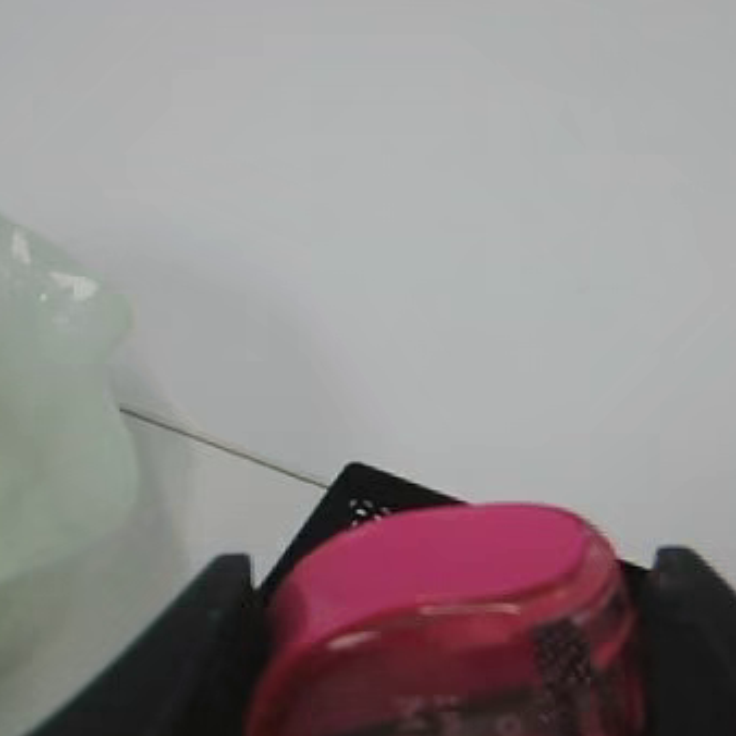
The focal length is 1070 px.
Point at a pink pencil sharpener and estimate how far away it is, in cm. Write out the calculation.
Location: (447, 684)
Edge pixels: (255, 691), (641, 691)
Span in the image = 641 - 255 = 386 px
Physical span ≈ 3.9 cm
Depth = focal length × physical span / span in the image = 1070 × 3.9 / 386 = 10.8 cm
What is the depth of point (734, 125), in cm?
46.6
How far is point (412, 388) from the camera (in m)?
0.347
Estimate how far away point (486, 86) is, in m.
0.490
